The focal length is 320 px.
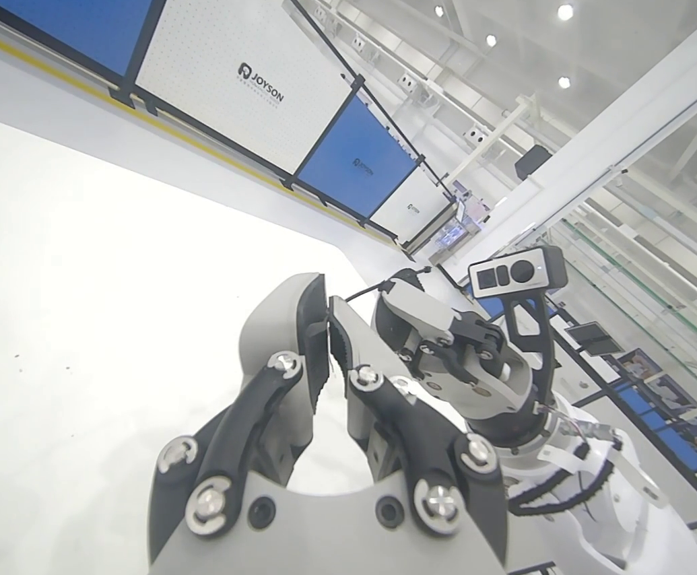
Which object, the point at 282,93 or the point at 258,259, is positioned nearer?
the point at 258,259

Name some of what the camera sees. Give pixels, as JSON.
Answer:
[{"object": "zip tie", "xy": [366, 289]}]

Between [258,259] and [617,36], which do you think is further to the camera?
[617,36]

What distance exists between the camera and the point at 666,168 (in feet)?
11.103

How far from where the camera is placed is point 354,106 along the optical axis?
2.349 metres

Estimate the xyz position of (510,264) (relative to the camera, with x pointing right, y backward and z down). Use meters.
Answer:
(0.130, -0.262, -0.019)

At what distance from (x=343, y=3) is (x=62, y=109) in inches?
213.81

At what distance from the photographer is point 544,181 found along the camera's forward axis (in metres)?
3.234

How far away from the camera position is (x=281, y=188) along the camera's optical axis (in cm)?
268.2

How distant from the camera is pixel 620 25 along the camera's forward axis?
283.6 cm

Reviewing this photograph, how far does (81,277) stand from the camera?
0.838 ft

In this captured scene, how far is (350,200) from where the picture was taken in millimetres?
3128

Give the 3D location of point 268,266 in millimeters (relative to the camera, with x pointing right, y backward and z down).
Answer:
(-133, -505, -35)

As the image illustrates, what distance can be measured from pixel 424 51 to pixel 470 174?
2.031m

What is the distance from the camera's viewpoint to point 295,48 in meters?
1.833

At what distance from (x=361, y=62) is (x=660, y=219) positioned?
4.451 metres

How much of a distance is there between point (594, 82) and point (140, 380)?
15.720 feet

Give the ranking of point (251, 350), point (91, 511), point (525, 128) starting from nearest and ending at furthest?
point (251, 350), point (91, 511), point (525, 128)
